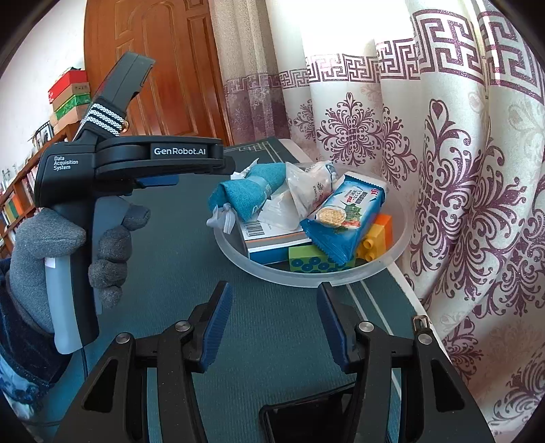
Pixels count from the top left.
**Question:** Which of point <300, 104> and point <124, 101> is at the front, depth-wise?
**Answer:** point <124, 101>

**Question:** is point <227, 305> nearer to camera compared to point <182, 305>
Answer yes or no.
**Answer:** yes

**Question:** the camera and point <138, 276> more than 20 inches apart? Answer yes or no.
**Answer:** no

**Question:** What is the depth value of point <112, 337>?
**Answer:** approx. 6.1 inches

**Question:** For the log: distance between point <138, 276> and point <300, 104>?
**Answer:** approx. 19.8 inches

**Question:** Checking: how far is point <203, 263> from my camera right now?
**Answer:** approx. 9.1 inches

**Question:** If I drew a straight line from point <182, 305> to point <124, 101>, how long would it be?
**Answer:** approx. 7.3 inches

